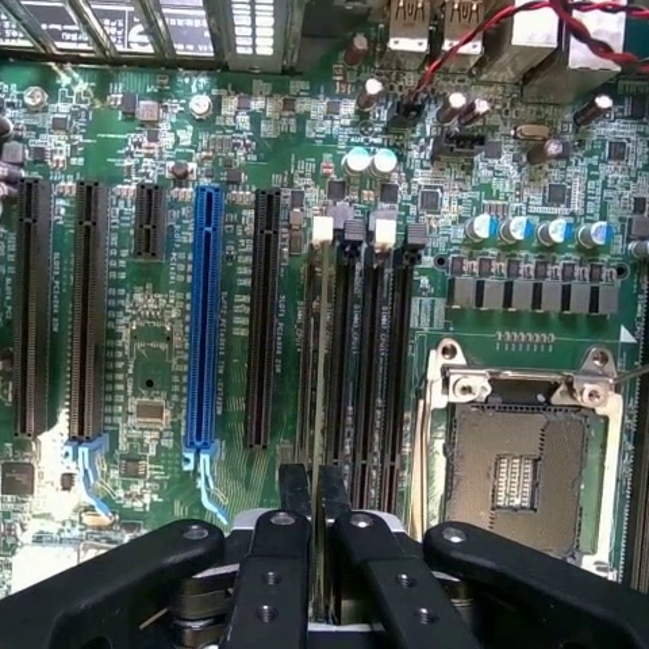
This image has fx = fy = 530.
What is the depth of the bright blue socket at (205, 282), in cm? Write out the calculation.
Actual size ≈ 9.1 cm
Edge pixels: (199, 453), (209, 184)
Size in pixels = √((209 − 199)² + (453 − 184)²) = 269 px
Depth = focal length × actual size / size in pixels = 530 × 9.1 / 269 = 17.9 cm
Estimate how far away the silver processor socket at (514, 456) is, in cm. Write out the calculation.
Actual size ≈ 7.6 cm
Edge pixels: (413, 451), (617, 463)
Size in pixels = √((617 − 413)² + (463 − 451)²) = 204 px
Depth = focal length × actual size / size in pixels = 530 × 7.6 / 204 = 19.7 cm
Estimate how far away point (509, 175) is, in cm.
18.8
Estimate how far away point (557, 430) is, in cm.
19.2
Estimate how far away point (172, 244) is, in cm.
18.8
